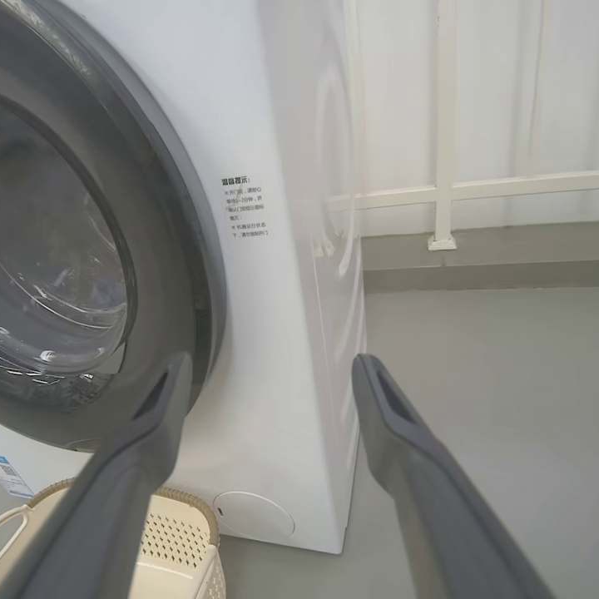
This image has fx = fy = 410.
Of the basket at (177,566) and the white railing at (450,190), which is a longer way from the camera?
The farther one is the white railing.

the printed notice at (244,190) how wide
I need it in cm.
That'd be about 3 centimetres.

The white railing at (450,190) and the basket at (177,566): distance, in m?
About 1.15 metres apart.

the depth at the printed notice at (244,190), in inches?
The depth is 12 inches.

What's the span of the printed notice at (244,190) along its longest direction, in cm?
It comes to about 5 centimetres.

